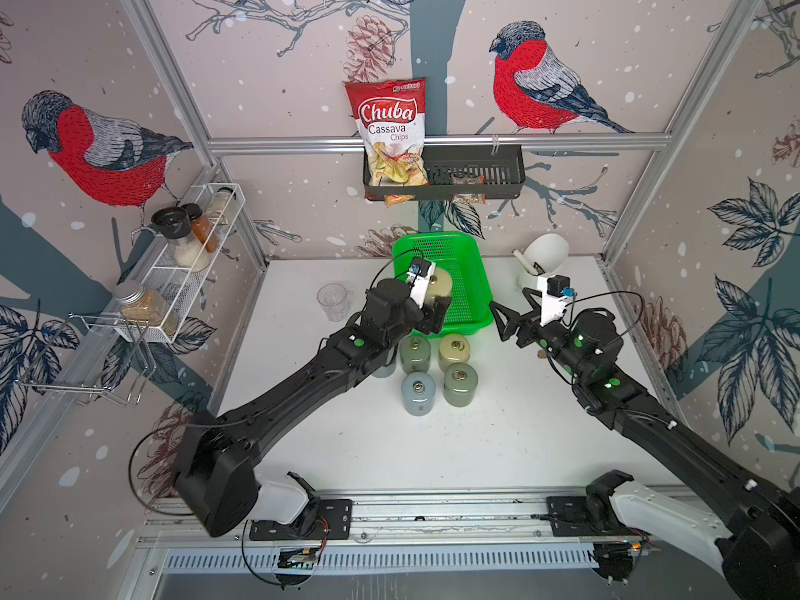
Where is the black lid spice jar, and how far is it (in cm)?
(174, 223), 69.4 cm
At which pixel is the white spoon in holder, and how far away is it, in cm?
(516, 252), 104.0 cm
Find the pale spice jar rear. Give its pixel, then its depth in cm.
(222, 204), 86.1 cm
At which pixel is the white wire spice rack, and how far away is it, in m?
(170, 281), 0.761 m
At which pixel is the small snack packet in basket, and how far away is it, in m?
(467, 197), 0.905 m
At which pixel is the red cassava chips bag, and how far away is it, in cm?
(392, 123), 83.4 cm
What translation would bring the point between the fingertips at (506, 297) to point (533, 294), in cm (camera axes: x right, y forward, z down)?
5.5, 0.1, -0.6
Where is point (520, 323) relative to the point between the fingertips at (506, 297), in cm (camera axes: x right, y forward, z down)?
0.3, -8.6, 4.5
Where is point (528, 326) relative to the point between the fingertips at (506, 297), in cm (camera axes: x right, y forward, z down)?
1.5, -9.6, 4.9
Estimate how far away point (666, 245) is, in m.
0.990
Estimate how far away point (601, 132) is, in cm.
96.0
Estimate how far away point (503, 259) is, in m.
1.235
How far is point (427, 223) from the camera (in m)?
1.192
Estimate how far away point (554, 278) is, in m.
0.633
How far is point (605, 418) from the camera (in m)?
0.565
